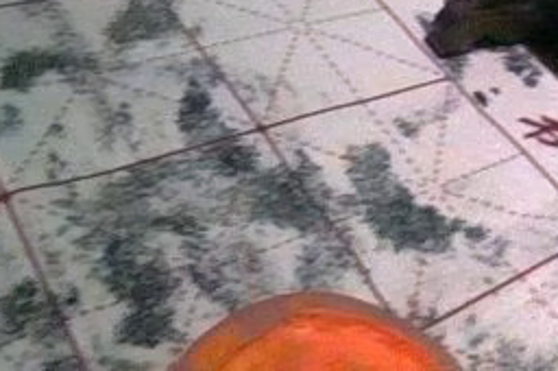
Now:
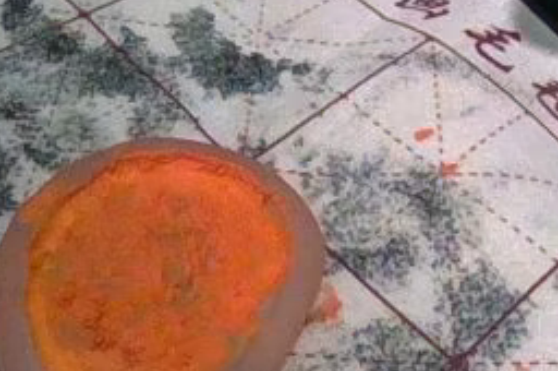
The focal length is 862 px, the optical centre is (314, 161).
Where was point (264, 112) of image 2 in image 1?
[436, 276]
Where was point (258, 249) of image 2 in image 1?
out of view
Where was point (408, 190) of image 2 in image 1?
out of view
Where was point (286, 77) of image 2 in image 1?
[459, 240]
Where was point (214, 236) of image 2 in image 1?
out of view
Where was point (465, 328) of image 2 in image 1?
out of view
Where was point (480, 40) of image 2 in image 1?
out of view
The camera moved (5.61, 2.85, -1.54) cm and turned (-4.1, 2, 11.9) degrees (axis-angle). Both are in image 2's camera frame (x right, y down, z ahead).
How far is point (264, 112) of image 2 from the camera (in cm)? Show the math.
Match in image 1: (436, 276)
Lens distortion: small
Without the rotation = (436, 276) rotated by (4.1, -2, -11.9) degrees = (420, 190)
Shift in x = 420 − 264 = 156 px
Pixels from centre = 420 − 314 = 106 px
Depth = (focal length × move right − pixels from centre × move ahead) ÷ shift = (862 × 5.61 − 106 × (-1.54)) ÷ 156 = (4835.82 − (-163.24)) ÷ 156 = 4999.06 ÷ 156 = 32.0 cm
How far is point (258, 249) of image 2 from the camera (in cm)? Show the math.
Match in image 1: out of view, so can't triangulate
Depth ≈ 26.1 cm
